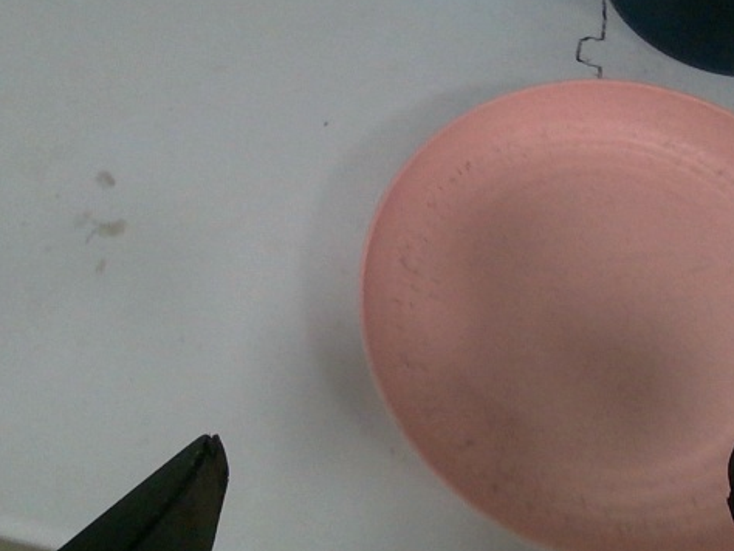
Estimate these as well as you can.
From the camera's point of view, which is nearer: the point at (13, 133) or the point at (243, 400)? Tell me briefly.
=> Looks like the point at (243, 400).
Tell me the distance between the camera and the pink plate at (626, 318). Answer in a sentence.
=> The depth is 0.279 m.
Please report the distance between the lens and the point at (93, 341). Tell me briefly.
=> 0.297 m.
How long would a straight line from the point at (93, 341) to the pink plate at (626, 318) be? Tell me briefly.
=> Just about 0.249 m.
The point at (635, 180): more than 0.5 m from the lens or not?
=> No.
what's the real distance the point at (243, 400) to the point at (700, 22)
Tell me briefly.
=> Approximately 0.298 m.
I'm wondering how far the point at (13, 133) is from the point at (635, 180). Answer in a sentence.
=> It's about 0.338 m.
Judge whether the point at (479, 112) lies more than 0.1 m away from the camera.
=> Yes.
